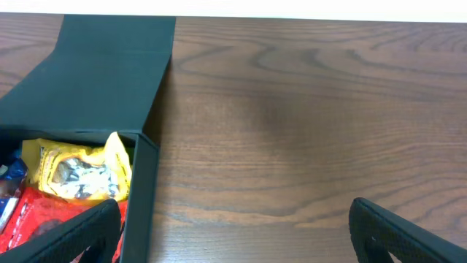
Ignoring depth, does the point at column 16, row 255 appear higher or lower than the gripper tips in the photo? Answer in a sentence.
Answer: In the photo, the point at column 16, row 255 appears lower than the gripper tips.
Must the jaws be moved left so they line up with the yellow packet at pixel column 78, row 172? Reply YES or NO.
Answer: YES
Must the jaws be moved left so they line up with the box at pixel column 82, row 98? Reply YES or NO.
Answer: YES
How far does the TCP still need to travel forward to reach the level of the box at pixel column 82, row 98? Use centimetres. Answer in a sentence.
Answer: Along the tool axis, the box at pixel column 82, row 98 sits beyond the tool tip by 22.6 cm.
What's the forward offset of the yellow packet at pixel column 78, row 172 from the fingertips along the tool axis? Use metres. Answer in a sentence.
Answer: The yellow packet at pixel column 78, row 172 lies ahead of the gripper tips, along the gripper axis, by 0.165 m.
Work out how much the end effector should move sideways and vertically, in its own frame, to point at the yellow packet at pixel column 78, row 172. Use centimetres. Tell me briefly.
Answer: Go 18.7 cm to the left and 9.4 cm down.
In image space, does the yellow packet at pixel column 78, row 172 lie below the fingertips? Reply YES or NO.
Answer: NO.
